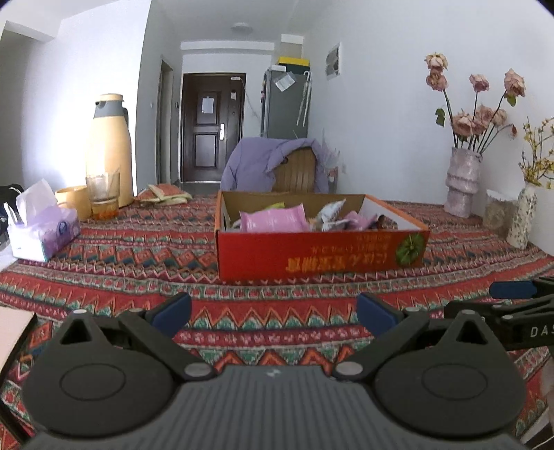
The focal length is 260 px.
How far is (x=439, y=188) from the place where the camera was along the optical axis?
101.0 cm

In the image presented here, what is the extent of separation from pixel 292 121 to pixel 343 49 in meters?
1.295

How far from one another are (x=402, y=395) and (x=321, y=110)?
2.885 meters

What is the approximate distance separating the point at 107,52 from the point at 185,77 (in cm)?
229.2

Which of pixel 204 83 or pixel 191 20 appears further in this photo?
pixel 204 83

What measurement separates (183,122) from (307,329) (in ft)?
16.089

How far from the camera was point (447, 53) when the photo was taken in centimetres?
77.4

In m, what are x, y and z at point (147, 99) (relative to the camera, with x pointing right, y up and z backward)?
(-1.513, 1.568, -2.520)

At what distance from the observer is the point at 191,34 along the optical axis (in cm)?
317.2

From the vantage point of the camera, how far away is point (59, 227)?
0.340 metres

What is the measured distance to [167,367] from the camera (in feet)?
0.193

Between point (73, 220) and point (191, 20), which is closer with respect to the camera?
point (73, 220)

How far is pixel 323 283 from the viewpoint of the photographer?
33.9cm

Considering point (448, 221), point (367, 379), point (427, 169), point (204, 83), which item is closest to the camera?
point (367, 379)

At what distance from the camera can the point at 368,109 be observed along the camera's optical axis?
1597 mm

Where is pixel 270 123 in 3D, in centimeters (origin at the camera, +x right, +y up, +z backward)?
(-5.4, 133.9, -303.1)

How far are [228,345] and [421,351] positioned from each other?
19.8 cm

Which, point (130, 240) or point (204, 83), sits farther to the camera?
point (204, 83)

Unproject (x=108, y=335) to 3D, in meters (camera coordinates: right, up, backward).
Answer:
(-0.062, -0.039, -0.077)

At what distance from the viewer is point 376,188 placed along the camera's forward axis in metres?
1.588

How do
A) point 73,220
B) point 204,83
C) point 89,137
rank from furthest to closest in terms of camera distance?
point 204,83, point 89,137, point 73,220

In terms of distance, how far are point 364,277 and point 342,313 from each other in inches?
3.97

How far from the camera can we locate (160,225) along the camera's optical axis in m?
0.500
